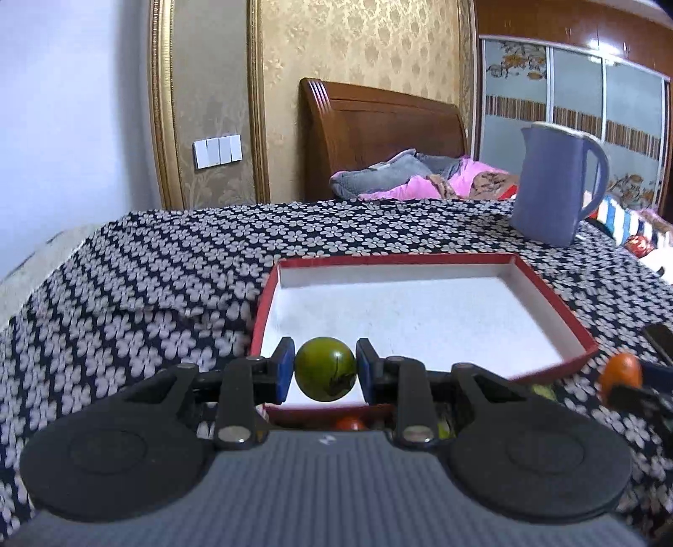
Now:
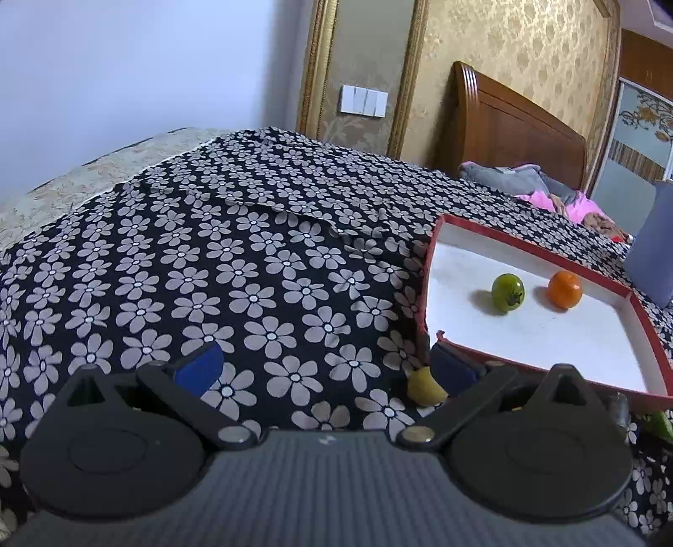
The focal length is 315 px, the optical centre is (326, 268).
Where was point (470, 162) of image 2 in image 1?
[339, 172]
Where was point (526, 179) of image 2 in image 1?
[404, 167]
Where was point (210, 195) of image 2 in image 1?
[82, 309]
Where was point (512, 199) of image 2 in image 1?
[375, 203]
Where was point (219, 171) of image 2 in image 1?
[88, 279]
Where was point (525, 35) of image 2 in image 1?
[369, 29]
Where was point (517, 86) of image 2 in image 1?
[371, 81]
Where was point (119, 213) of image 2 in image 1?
[16, 349]
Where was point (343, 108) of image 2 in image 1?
[200, 165]
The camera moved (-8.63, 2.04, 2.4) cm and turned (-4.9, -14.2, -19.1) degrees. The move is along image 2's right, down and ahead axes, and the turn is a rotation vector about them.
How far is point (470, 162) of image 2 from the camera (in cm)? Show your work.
Match in image 1: (339, 172)
Lens distortion: too large to triangulate
Estimated depth ~ 108.0 cm
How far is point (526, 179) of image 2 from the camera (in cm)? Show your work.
Match in image 1: (404, 167)
Lens distortion: too large to triangulate
Estimated depth ~ 116.2 cm
